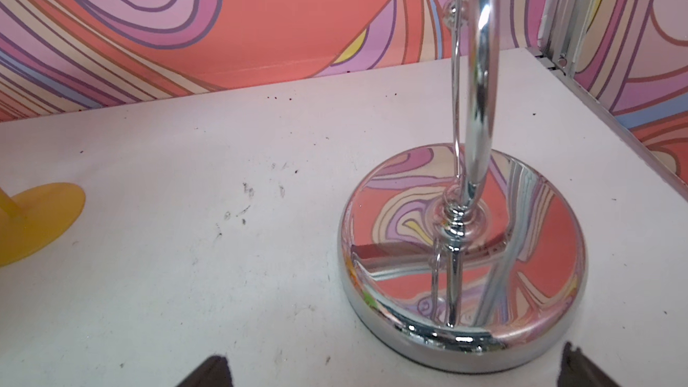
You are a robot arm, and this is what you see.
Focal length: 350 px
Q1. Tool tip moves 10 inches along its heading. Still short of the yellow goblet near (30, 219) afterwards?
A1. no

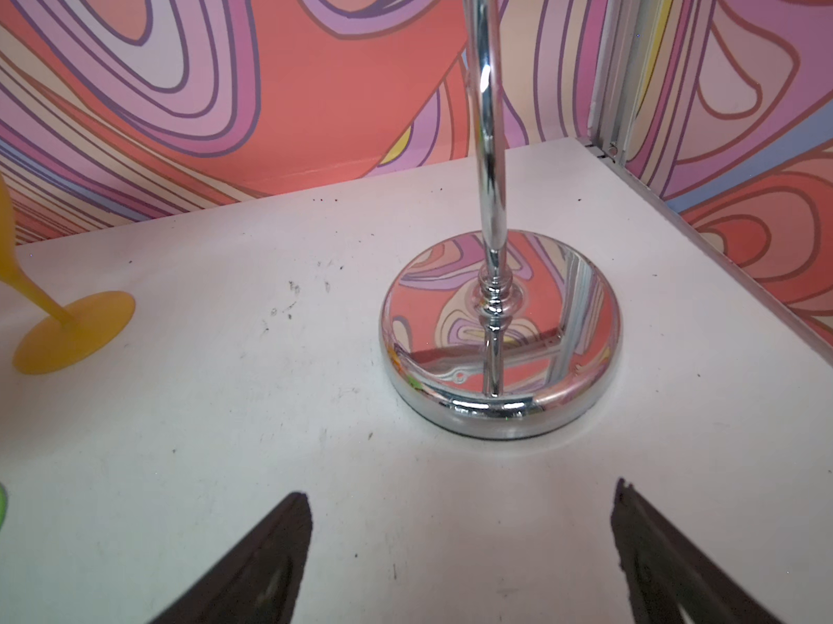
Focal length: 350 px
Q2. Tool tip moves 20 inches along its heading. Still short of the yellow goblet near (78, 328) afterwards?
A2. no

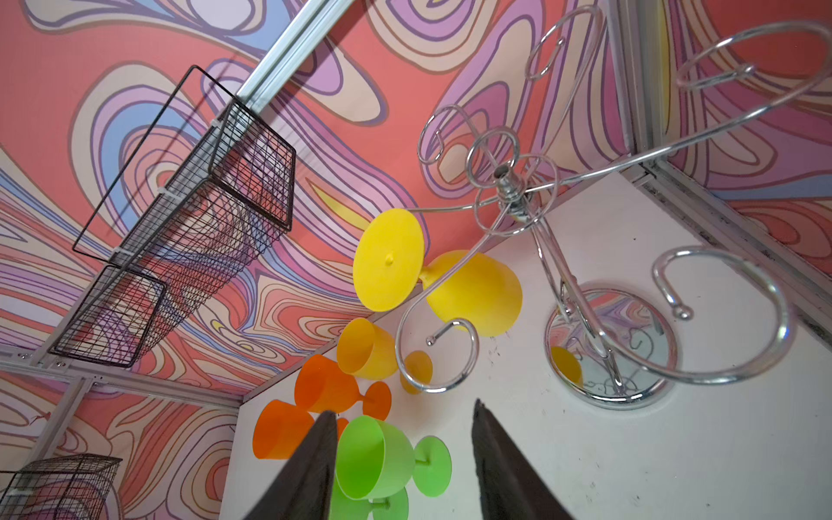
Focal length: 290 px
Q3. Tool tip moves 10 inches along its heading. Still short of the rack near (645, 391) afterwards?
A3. no

